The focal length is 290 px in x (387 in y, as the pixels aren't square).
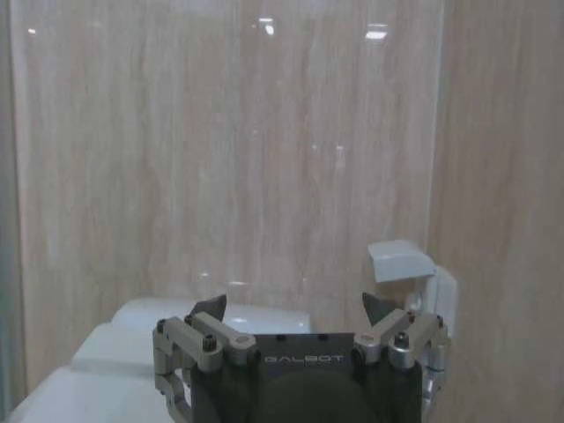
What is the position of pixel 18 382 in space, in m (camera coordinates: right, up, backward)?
(-0.732, -0.342, -0.790)

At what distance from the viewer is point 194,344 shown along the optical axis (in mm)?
142

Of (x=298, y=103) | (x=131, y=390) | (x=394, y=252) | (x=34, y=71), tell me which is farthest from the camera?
(x=34, y=71)

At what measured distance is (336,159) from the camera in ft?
2.234

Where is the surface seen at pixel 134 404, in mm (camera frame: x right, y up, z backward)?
(-207, -194, -394)

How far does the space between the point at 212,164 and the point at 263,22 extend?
27.8cm

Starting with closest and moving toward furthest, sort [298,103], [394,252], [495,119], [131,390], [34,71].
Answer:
[131,390]
[495,119]
[394,252]
[298,103]
[34,71]

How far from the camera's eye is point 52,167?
0.746 meters

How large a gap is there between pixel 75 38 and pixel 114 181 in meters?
0.286

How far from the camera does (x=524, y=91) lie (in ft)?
1.308

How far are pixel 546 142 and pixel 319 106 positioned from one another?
1.379ft

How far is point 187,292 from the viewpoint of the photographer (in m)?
0.736

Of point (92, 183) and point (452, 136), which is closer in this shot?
point (452, 136)

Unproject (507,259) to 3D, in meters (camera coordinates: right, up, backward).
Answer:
(0.322, -0.047, -0.414)

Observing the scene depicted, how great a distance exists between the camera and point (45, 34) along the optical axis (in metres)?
0.735

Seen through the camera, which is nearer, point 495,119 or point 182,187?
point 495,119

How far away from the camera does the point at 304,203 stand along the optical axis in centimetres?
69.5

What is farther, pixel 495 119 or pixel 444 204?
pixel 444 204

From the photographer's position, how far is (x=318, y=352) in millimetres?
139

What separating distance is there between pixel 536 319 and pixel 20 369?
1149 mm

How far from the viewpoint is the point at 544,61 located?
370 millimetres

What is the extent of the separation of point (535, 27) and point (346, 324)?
537mm

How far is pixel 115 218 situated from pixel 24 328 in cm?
36.3
